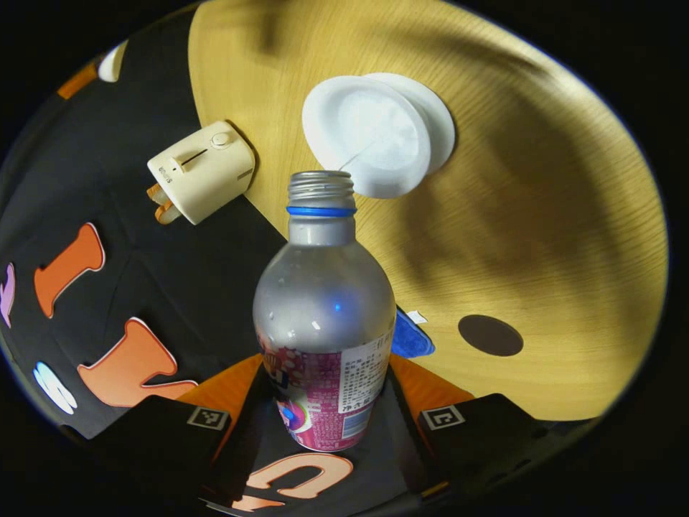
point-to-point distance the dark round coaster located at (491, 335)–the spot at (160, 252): 23.0 inches
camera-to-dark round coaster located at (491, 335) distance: 9.7 inches
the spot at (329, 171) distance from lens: 3.4 inches
